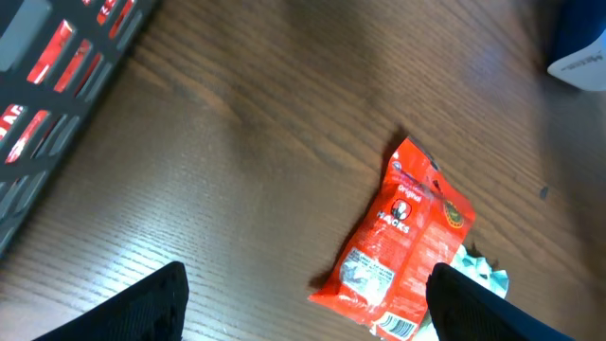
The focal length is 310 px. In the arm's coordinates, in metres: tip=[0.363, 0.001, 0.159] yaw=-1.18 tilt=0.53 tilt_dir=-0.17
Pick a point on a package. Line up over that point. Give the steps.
Package: pixel (62, 36)
Spot straight below the gripper: (243, 207)
Gap right in the image ≈ -0.081 m
Gap up in the image ≈ 0.083 m
Image right, in the arm's axes = (cos(yaw), sin(yaw)) = (cos(-1.18), sin(-1.18)) = (0.381, -0.925)
Image up, in the arm's axes = (-sin(yaw), cos(yaw)) = (0.925, 0.381)
Move = gap right × image right + gap up × image up = -0.081 × (0.381, -0.925) + 0.083 × (0.925, 0.381) = (0.046, 0.107) m
Target = tip + move = (0.363, 0.001) + (0.046, 0.107) = (0.409, 0.108) m
Length of the move = √(0.046² + 0.107²) = 0.116 m
Already lined up (within 0.02 m)? 0.116 ≥ 0.02, so no
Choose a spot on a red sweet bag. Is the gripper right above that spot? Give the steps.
Red sweet bag: pixel (411, 232)
Spot straight below the gripper: (243, 207)
Gap right in the image ≈ 0.137 m
Gap up in the image ≈ -0.020 m
Image right, in the arm's axes = (cos(yaw), sin(yaw)) = (cos(-1.18), sin(-1.18)) = (0.381, -0.925)
Image up, in the arm's axes = (-sin(yaw), cos(yaw)) = (0.925, 0.381)
Move = gap right × image right + gap up × image up = 0.137 × (0.381, -0.925) + (-0.020) × (0.925, 0.381) = (0.034, -0.134) m
Target = tip + move = (0.363, 0.001) + (0.034, -0.134) = (0.397, -0.133) m
Length of the move = √(0.034² + (-0.134)²) = 0.138 m
Lined up (within 0.02 m)? 0.138 ≥ 0.02, so no
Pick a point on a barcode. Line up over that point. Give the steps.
Barcode: pixel (394, 325)
Spot straight below the gripper: (243, 207)
Gap right in the image ≈ 0.127 m
Gap up in the image ≈ -0.103 m
Image right, in the arm's axes = (cos(yaw), sin(yaw)) = (cos(-1.18), sin(-1.18)) = (0.381, -0.925)
Image up, in the arm's axes = (-sin(yaw), cos(yaw)) = (0.925, 0.381)
Move = gap right × image right + gap up × image up = 0.127 × (0.381, -0.925) + (-0.103) × (0.925, 0.381) = (-0.047, -0.157) m
Target = tip + move = (0.363, 0.001) + (-0.047, -0.157) = (0.316, -0.156) m
Length of the move = √((-0.047)² + (-0.157)²) = 0.164 m
Already lined up (within 0.02 m)? 0.164 ≥ 0.02, so no
